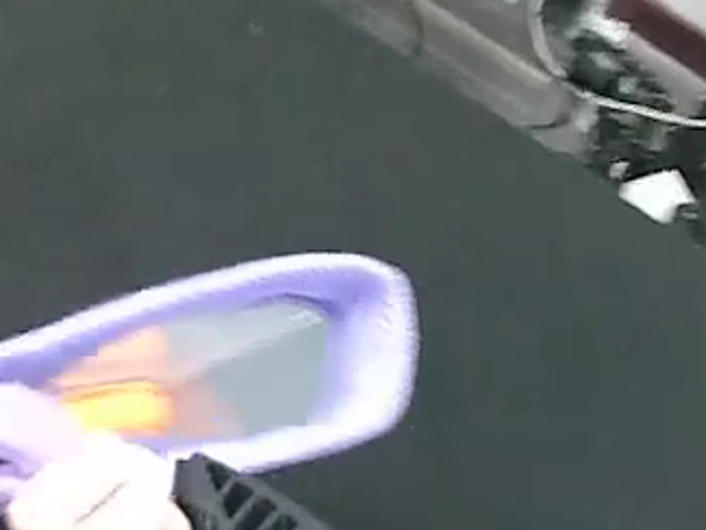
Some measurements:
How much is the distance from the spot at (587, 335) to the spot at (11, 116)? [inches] Roughly 10.1 inches.
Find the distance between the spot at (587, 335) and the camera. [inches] It's about 17.3 inches away.
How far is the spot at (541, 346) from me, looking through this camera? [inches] Its depth is about 16.9 inches.
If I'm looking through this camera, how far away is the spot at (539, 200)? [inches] Maybe 18.4 inches.
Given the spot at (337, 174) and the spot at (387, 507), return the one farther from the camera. That would be the spot at (337, 174).
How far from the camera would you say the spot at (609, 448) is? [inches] Around 16.5 inches.
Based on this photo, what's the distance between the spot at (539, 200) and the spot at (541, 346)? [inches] Best guess: 2.9 inches.
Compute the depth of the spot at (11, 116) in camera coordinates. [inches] I'd say 14.9 inches.
